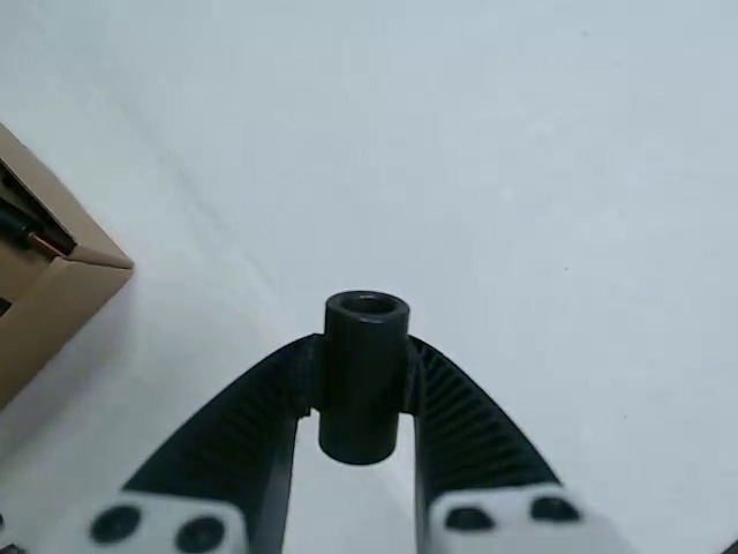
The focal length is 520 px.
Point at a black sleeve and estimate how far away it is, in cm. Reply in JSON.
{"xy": [363, 376], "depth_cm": 12.4}
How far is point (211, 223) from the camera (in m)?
0.31
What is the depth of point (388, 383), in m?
0.13
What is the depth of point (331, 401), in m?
0.13
